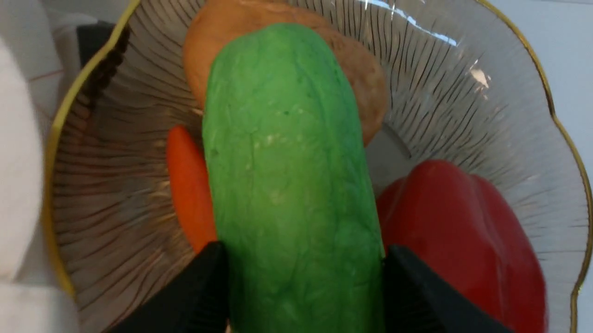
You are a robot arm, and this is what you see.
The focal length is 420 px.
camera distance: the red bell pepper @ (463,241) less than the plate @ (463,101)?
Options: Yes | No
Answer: Yes
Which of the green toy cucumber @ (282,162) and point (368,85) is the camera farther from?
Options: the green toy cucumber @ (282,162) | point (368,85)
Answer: point (368,85)
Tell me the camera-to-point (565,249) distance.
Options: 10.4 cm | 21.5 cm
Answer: 21.5 cm
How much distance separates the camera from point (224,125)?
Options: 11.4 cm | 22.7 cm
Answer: 11.4 cm
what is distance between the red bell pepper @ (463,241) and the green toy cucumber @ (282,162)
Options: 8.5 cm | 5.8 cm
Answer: 8.5 cm
